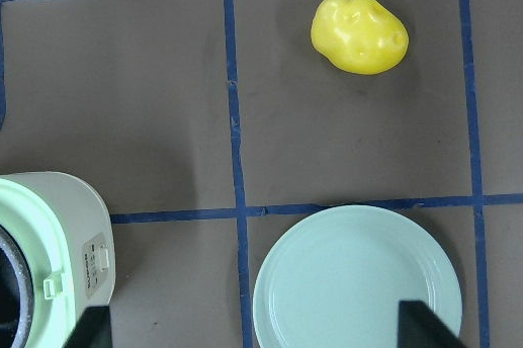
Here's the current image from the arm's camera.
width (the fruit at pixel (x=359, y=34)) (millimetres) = 94
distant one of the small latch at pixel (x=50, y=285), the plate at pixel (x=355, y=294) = plate
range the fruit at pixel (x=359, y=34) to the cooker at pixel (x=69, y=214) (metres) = 0.30
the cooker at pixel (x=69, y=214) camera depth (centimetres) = 35
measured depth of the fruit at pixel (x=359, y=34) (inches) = 17
